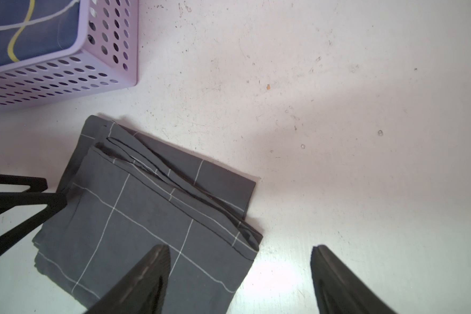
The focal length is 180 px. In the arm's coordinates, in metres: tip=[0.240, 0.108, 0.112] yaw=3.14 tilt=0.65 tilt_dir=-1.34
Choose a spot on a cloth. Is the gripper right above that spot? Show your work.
Cloth: pixel (146, 195)
Spot straight below the gripper: (263, 219)
Offset right in the image: about -0.140 m
Offset up in the image: about 0.024 m
Image right, in the arm's axes = (cos(yaw), sin(yaw)) = (cos(3.14), sin(3.14)) = (-1.000, 0.002)
Image up, in the arm's axes = (-sin(yaw), cos(yaw)) = (-0.002, -1.000)
Move = offset right * image right + offset up * image up = -0.140 * (-1.000, 0.002) + 0.024 * (-0.002, -1.000) = (0.140, -0.024) m
Target = tip + move = (0.240, 0.108) + (0.140, -0.024) = (0.380, 0.084) m
Length of the move = sqrt(0.140^2 + (-0.024)^2) = 0.142 m
Lined up (within 0.02 m)? 0.142 >= 0.02, so no
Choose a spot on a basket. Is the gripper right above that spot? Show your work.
Basket: pixel (95, 67)
Spot straight below the gripper: (263, 219)
Offset right in the image: about -0.183 m
Offset up in the image: about 0.158 m
Image right, in the arm's axes = (cos(yaw), sin(yaw)) = (cos(3.14), sin(3.14)) = (-1.000, 0.002)
Image up, in the arm's axes = (-sin(yaw), cos(yaw)) = (-0.002, -1.000)
Move = offset right * image right + offset up * image up = -0.183 * (-1.000, 0.002) + 0.158 * (-0.002, -1.000) = (0.183, -0.158) m
Target = tip + move = (0.240, 0.108) + (0.183, -0.158) = (0.423, -0.050) m
Length of the move = sqrt(0.183^2 + (-0.158)^2) = 0.242 m
Lined up (within 0.02 m)? 0.242 >= 0.02, so no
